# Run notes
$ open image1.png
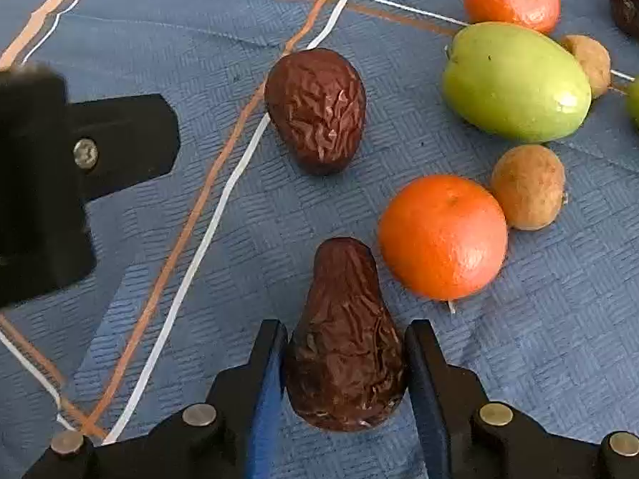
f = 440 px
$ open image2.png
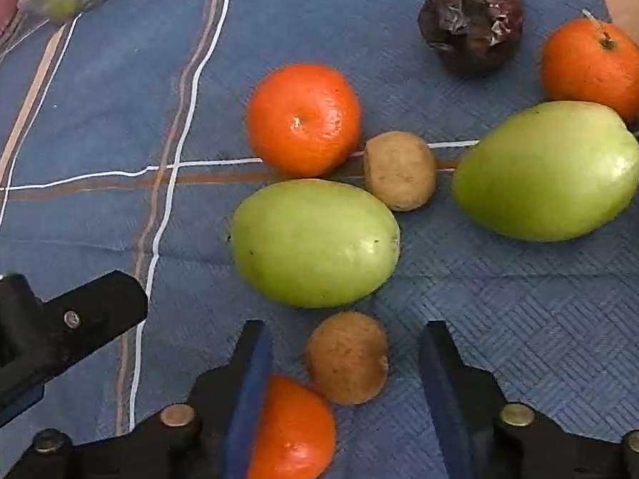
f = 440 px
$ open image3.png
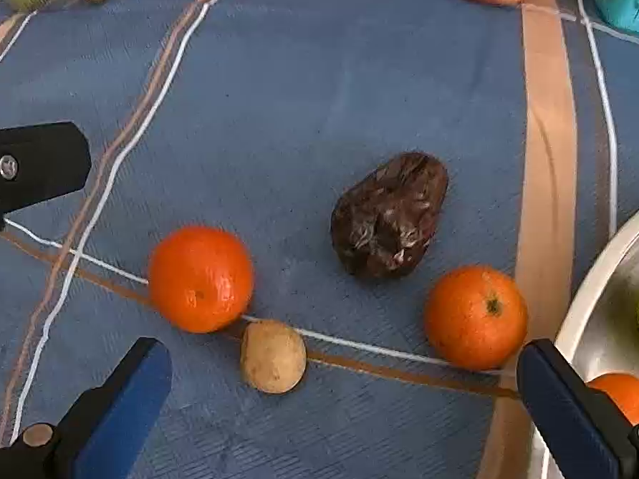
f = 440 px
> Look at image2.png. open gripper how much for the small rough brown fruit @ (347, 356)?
2.3 centimeters
